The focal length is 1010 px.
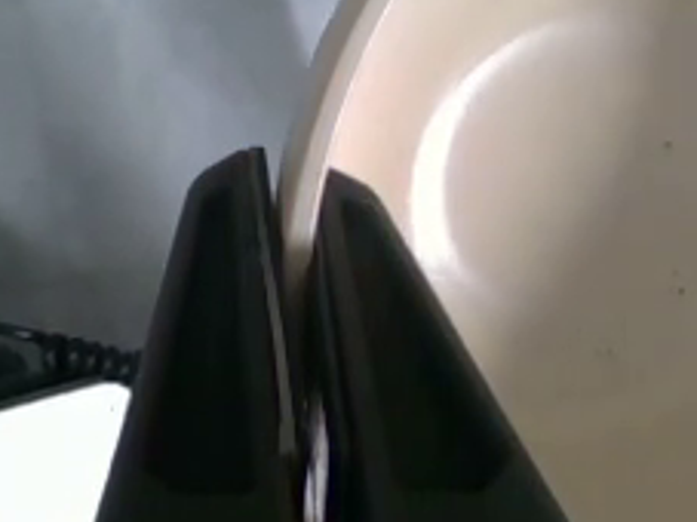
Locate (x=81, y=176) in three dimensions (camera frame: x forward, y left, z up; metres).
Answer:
(0.781, 0.214, 0.068)

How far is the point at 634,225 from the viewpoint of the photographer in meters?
0.180

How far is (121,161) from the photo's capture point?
800mm

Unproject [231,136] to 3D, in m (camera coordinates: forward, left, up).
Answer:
(0.862, 0.102, 0.108)

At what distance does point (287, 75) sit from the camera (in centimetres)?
88.8

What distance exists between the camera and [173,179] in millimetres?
833

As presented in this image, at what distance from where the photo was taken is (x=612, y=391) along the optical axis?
182mm

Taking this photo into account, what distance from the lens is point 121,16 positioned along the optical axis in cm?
78.7

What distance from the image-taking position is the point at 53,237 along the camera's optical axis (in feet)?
2.529

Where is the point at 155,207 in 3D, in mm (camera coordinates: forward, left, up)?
(825, 163, 45)

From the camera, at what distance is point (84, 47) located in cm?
77.3

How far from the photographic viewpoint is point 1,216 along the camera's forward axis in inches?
29.26
